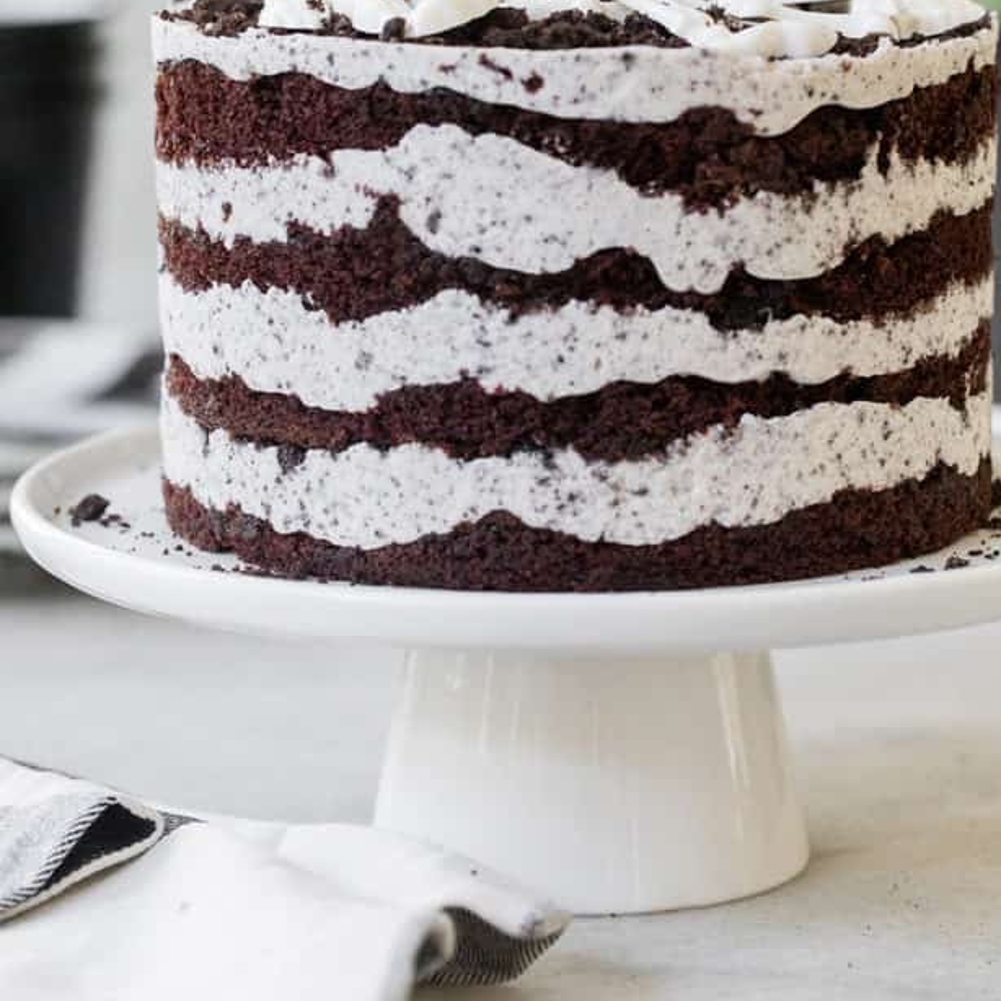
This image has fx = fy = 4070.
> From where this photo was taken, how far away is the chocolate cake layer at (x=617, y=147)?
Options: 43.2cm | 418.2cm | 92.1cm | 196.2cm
92.1cm
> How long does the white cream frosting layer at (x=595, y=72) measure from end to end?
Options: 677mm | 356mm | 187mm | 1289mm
187mm
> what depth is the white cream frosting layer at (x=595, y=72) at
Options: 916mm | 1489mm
916mm
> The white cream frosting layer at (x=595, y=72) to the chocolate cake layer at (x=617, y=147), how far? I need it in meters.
0.018m
